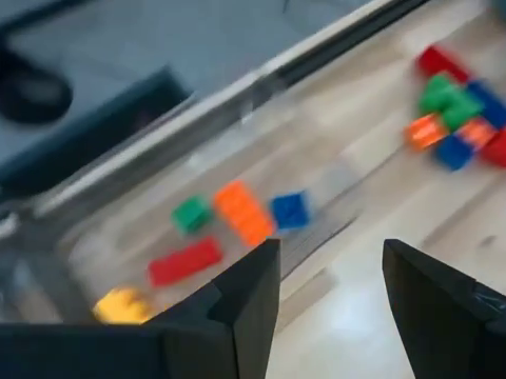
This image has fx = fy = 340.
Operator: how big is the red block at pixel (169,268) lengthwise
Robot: 6.5 centimetres
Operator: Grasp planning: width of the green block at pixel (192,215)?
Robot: 3.4 centimetres
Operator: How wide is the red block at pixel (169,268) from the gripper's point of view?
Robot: 2.5 centimetres
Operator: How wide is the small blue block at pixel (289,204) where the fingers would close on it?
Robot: 3.3 centimetres
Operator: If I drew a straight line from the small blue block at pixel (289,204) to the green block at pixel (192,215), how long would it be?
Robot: 9.2 centimetres
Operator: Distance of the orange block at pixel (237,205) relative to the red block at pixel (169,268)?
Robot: 8.4 centimetres
